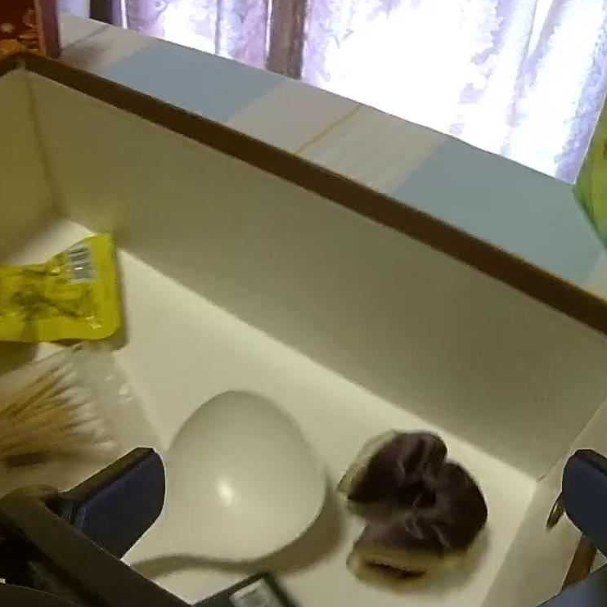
Along the camera's viewing axis, the brown scrunchie is 228 mm out.
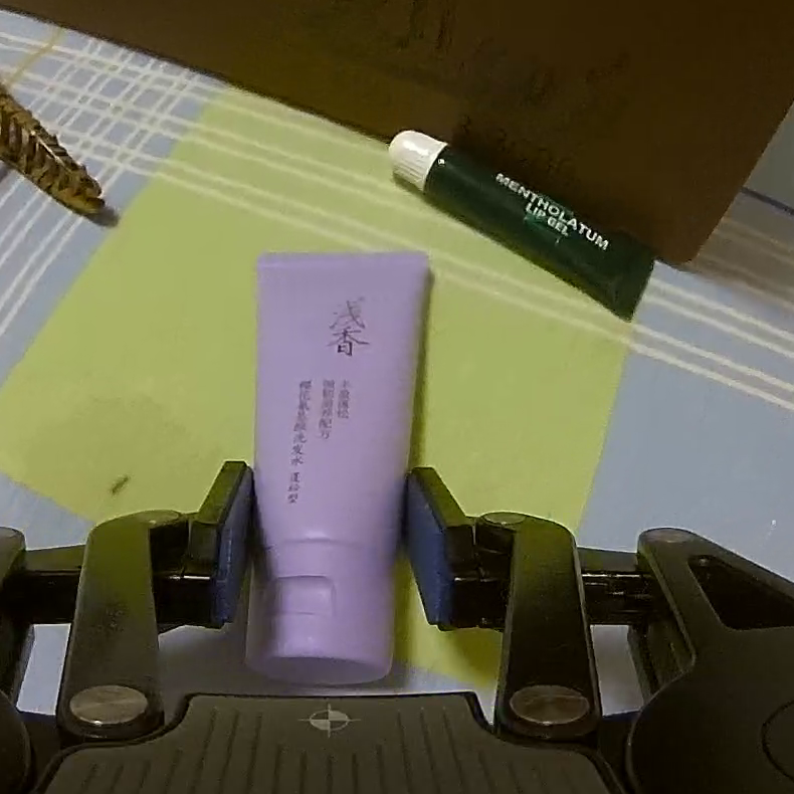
Along the camera's viewing axis, the lilac tube at 338,322 is 162 mm out.
